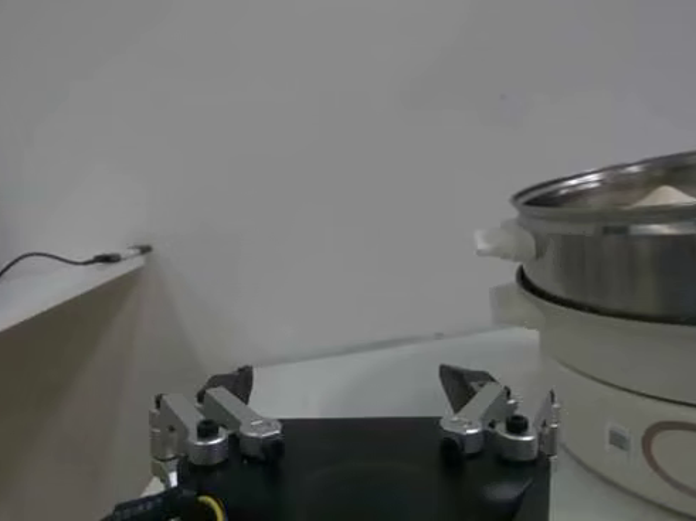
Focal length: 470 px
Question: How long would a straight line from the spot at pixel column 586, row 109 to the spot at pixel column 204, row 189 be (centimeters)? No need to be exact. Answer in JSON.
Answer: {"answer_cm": 54}

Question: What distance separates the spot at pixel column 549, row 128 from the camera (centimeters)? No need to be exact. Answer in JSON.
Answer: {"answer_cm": 64}

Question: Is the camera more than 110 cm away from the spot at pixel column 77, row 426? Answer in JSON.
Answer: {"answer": false}

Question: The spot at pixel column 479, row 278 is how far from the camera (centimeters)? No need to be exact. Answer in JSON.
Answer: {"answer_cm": 69}

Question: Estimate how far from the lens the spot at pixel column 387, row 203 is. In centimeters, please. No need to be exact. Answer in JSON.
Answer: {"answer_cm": 67}

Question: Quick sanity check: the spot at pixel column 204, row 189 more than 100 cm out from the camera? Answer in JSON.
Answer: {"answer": false}

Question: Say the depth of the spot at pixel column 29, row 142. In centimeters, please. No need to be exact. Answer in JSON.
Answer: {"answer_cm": 69}

